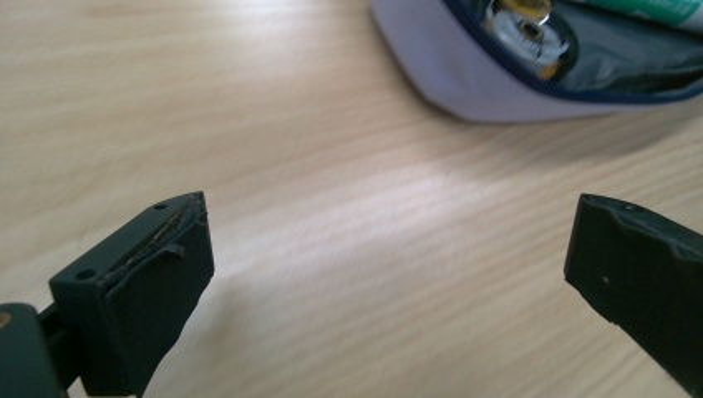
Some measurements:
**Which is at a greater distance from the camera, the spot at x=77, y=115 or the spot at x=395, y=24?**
The spot at x=395, y=24

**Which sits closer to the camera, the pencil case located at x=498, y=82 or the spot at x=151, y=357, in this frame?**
The spot at x=151, y=357

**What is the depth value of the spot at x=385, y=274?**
5.0 inches

